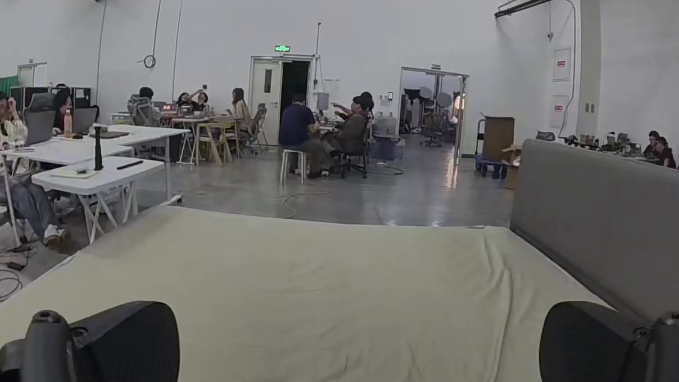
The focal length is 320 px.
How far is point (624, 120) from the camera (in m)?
5.574
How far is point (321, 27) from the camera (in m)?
6.981
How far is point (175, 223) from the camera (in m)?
1.361
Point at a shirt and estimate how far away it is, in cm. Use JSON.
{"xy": [297, 120], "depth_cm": 413.0}
